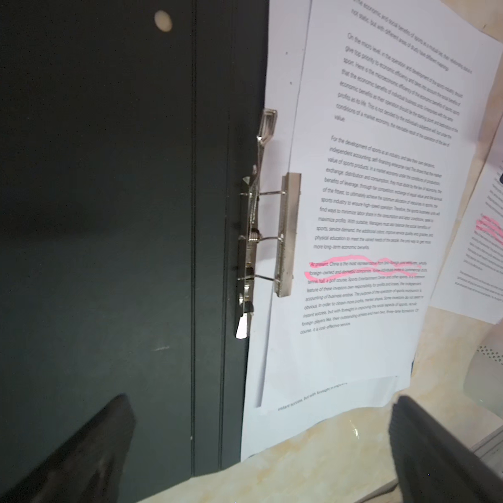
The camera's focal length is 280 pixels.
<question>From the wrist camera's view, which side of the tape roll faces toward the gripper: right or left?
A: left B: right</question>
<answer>A</answer>
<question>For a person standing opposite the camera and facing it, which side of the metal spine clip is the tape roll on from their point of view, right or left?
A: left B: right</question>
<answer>A</answer>
